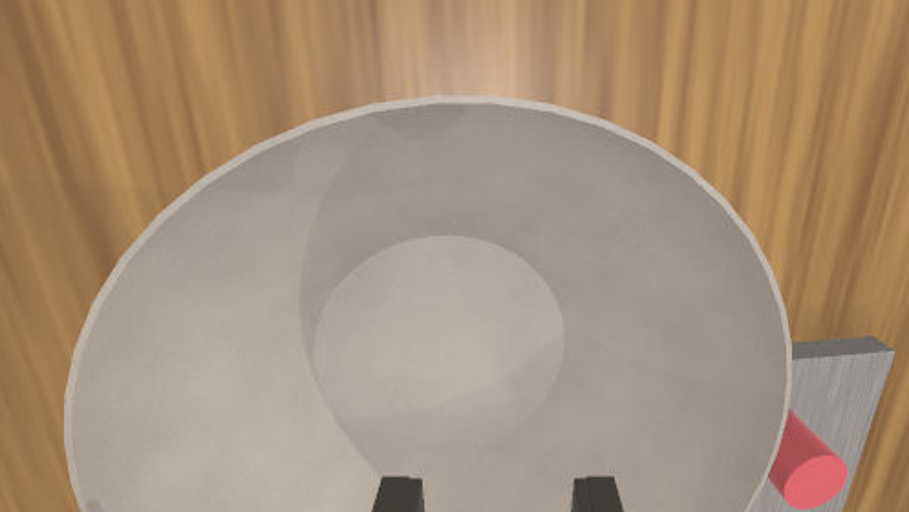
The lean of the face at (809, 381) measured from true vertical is 90°.
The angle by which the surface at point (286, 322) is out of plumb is 48°.
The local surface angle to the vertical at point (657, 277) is 41°.
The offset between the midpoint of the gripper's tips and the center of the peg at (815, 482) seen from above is 12.9 cm.
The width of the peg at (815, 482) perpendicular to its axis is 2.3 cm.
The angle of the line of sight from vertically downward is 21°.
